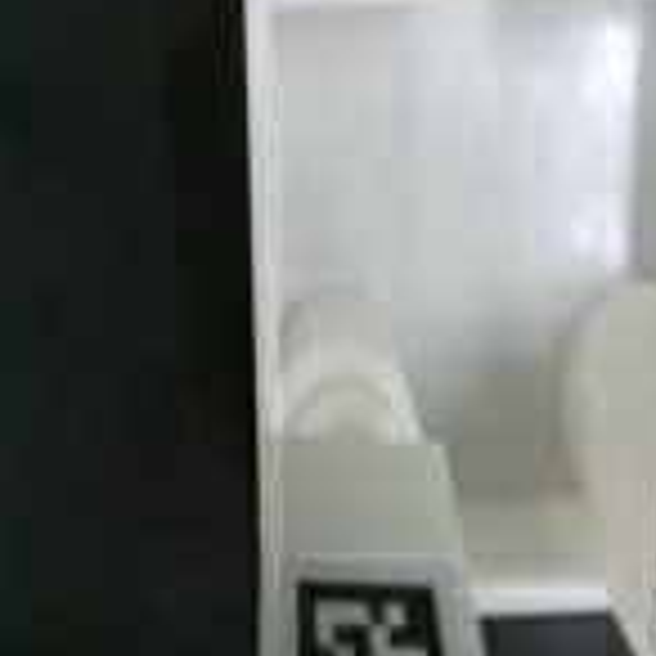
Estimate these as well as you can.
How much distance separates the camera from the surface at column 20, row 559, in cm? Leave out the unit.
16.7
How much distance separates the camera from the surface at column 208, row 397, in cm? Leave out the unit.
16.4
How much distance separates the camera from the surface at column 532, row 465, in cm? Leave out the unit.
16.6
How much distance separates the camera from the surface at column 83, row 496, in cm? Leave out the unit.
16.6
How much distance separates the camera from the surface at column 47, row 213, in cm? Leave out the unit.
15.8
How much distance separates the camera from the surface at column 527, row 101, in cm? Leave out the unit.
15.7
